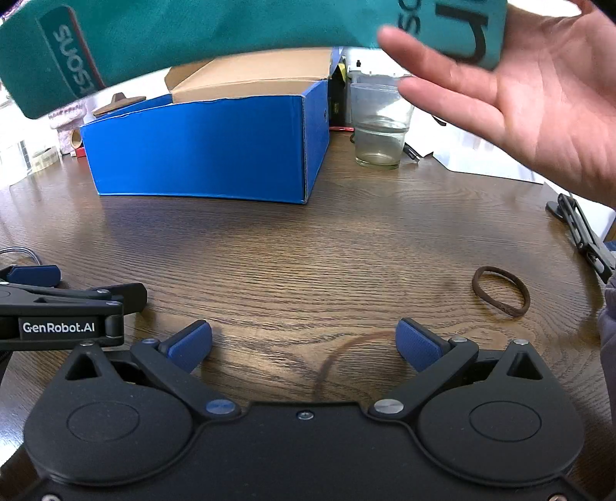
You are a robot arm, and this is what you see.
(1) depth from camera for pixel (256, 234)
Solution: 0.239 metres.
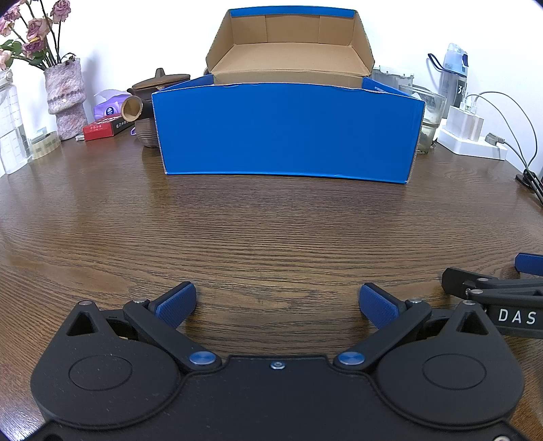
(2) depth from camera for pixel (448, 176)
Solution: 0.309 metres.
